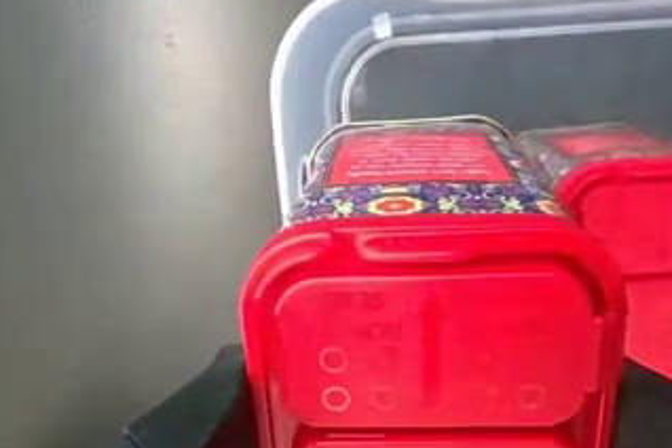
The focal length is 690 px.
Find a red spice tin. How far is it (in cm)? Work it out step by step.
Pixel: (436, 394)
Edge pixels: (250, 379), (618, 379)
Span in the image = 618 - 250 = 368 px
Actual span ≈ 4.8 cm
Depth = focal length * actual span / span in the image = 690 * 4.8 / 368 = 9.0 cm
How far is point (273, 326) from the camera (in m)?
0.087
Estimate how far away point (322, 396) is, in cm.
8.9
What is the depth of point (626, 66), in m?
0.225
